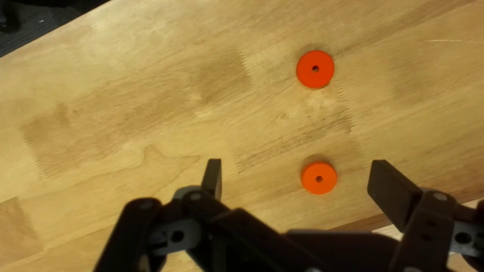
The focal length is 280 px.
To slide the orange disk seen at (318,174) away from the centre of the photo, which side of it should you push on, left or right? left
If the image were mistakenly rotated a full 360 degrees, which side of centre would the small round orange-red disk seen at (315,68) land on, left or right? right
